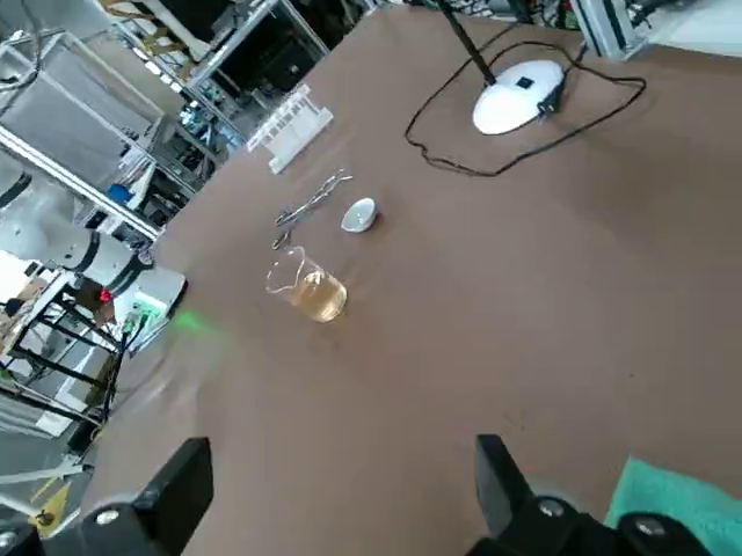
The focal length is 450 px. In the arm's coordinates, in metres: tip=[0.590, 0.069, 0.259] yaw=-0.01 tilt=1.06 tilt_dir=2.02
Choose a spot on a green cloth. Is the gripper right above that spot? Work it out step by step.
Green cloth: pixel (702, 506)
Going straight down, the gripper lands: below the image
Error right in the image ≈ 0.076 m
Error up in the image ≈ 0.021 m
Image right, in the arm's axes = (cos(yaw), sin(yaw)) = (cos(-0.01), sin(-0.01)) = (1.000, -0.010)
Image up, in the arm's axes = (-sin(yaw), cos(yaw)) = (0.010, 1.000)
Move = error right × image right + error up × image up = 0.076 × (1.000, -0.010) + 0.021 × (0.010, 1.000) = (0.076, 0.020) m
Goal = tip + move = (0.590, 0.069) + (0.076, 0.020) = (0.666, 0.089) m
Length of the move = √(0.076² + 0.020²) = 0.079 m
Lined up (within 0.02 m)? 0.079 ≥ 0.02, so no
